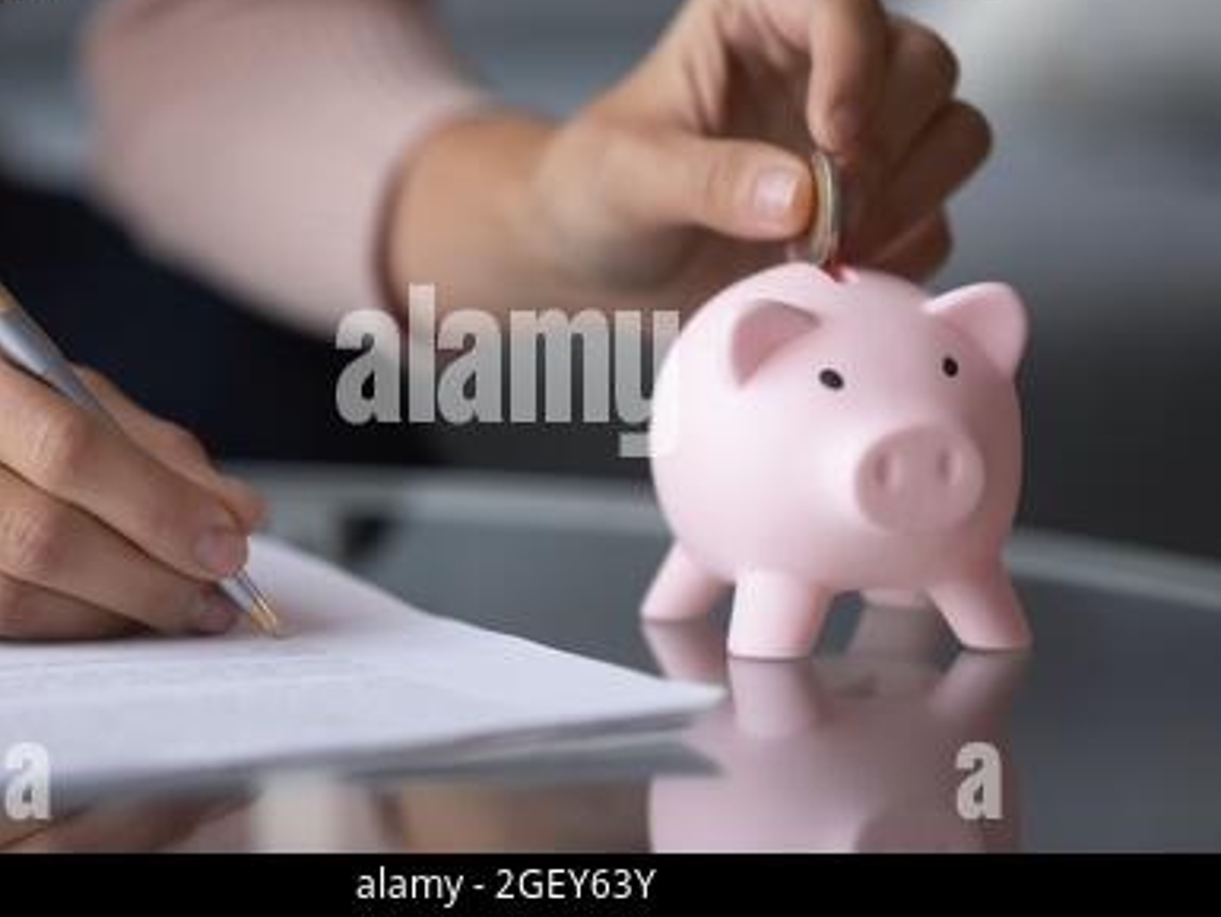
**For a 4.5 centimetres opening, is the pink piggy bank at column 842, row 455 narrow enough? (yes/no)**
no

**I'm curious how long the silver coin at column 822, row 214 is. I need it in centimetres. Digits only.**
2.4

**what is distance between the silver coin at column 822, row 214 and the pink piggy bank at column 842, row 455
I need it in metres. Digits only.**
0.072

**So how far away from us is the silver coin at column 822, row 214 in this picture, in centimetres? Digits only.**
84.9

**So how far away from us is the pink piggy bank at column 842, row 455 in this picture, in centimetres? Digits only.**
80.0

